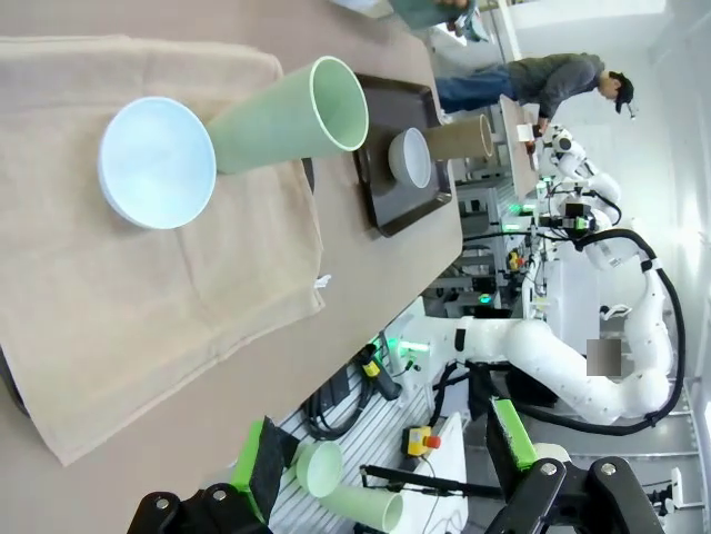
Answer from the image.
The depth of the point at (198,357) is 41.1 cm.
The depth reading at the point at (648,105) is 316.0 cm.
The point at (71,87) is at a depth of 27.1 cm.
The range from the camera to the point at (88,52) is 27.5 cm.
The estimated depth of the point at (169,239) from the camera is 37.6 cm.
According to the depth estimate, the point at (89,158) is 29.8 cm from the camera.
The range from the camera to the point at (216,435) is 43.5 cm.
